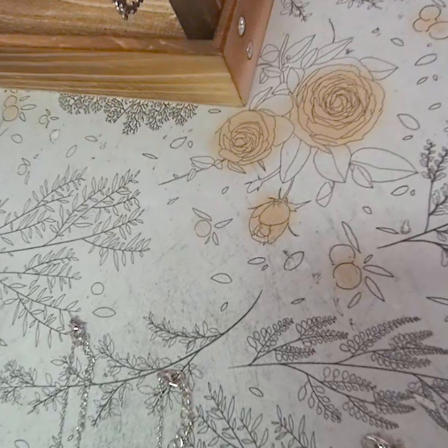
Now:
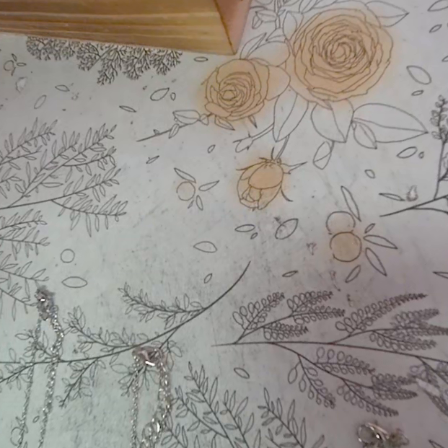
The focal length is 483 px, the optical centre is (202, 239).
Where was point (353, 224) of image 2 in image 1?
[353, 255]
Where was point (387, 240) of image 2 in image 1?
[384, 269]
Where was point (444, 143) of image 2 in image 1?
[433, 181]
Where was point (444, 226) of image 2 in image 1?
[435, 256]
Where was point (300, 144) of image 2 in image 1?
[304, 185]
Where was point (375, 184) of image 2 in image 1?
[372, 219]
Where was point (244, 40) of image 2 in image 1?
[252, 93]
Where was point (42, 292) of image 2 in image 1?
[75, 322]
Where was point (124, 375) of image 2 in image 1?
[150, 396]
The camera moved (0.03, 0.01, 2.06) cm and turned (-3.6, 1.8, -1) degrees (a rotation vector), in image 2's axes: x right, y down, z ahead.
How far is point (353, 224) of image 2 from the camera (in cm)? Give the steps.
Same point in image 1: (353, 255)
Lens distortion: small
Without the rotation = (353, 255) rotated by (3.6, -1.8, 1) degrees = (336, 227)
Shift in x = 336 - 353 = -17 px
Pixels from centre = 336 - 202 = 134 px
Depth = (focal length · move right - pixels from centre · move ahead) / shift = (483 · 0.03 - 134 · 2.06) / (-17) = (14.49 - 276.04) / (-17) = -261.55 / (-17) = 15.4 cm
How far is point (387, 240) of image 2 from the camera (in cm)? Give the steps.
Same point in image 1: (384, 269)
Lens distortion: small
Without the rotation = (384, 269) rotated by (3.6, -1.8, 1) degrees = (366, 241)
Shift in x = 366 - 387 = -21 px
Pixels from centre = 366 - 202 = 164 px
Depth = (focal length · move right - pixels from centre · move ahead) / shift = (483 · 0.03 - 164 · 2.06) / (-21) = (14.49 - 337.84) / (-21) = -323.35 / (-21) = 15.4 cm
